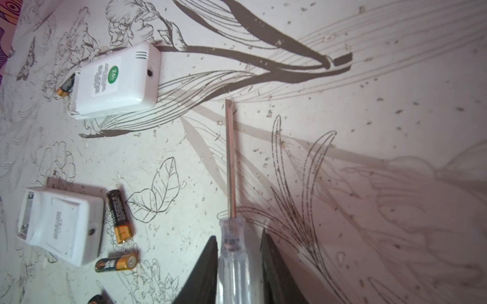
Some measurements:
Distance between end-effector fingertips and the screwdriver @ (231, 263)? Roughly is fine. 1 cm
